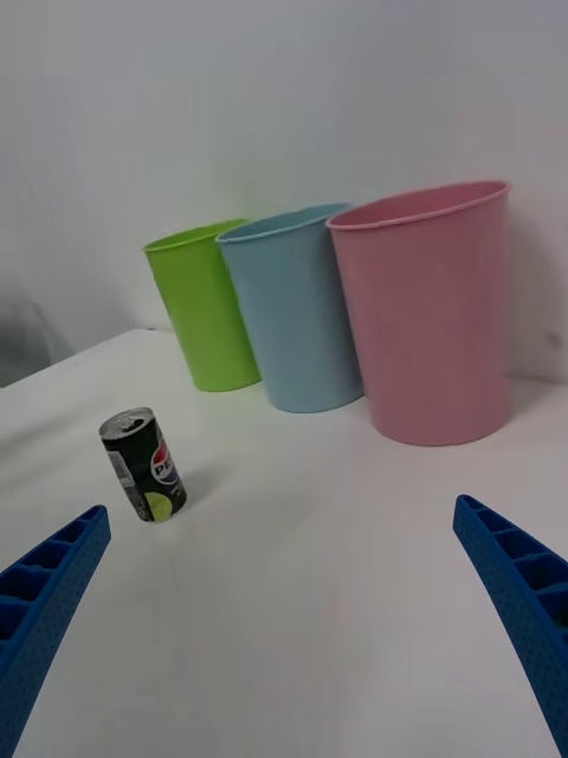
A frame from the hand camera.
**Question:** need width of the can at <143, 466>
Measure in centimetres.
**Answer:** Close to 5.2cm.

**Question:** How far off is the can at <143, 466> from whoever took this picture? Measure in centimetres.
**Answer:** It's 43.0cm away.

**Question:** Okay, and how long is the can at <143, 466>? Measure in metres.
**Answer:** Roughly 0.113m.

